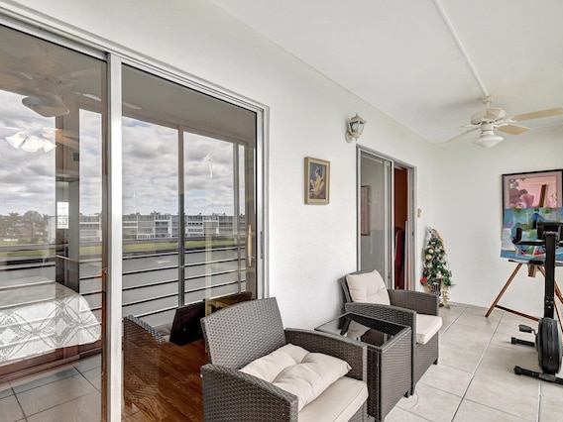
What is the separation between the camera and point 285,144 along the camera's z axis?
2.65 meters

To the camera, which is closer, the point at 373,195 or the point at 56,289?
the point at 56,289

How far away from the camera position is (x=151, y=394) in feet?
6.28

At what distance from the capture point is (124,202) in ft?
5.55

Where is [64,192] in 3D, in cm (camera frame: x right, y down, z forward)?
(-102, -9, 154)

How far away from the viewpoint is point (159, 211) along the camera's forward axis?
1828mm

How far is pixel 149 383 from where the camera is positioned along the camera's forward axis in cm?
191

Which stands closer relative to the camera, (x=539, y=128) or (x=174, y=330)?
(x=174, y=330)

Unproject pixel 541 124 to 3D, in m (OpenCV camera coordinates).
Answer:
(3.68, -1.23, 4.55)

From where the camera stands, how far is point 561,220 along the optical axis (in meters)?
3.59

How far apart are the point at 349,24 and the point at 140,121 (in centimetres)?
156

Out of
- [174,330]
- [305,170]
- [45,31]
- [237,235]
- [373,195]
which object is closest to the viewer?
[45,31]

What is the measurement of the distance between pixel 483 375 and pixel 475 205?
313cm

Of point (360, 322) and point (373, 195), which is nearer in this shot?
point (360, 322)

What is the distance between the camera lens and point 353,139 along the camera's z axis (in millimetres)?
3491

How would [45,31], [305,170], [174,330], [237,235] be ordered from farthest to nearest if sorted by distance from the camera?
[305,170], [237,235], [174,330], [45,31]

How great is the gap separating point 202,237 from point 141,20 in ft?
4.14

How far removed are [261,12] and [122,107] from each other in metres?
1.13

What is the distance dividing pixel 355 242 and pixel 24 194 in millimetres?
2919

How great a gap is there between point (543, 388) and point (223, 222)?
9.92ft

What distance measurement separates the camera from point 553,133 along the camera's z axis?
459cm

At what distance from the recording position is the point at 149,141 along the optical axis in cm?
180

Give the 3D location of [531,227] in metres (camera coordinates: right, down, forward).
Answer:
(3.00, 0.20, 3.86)
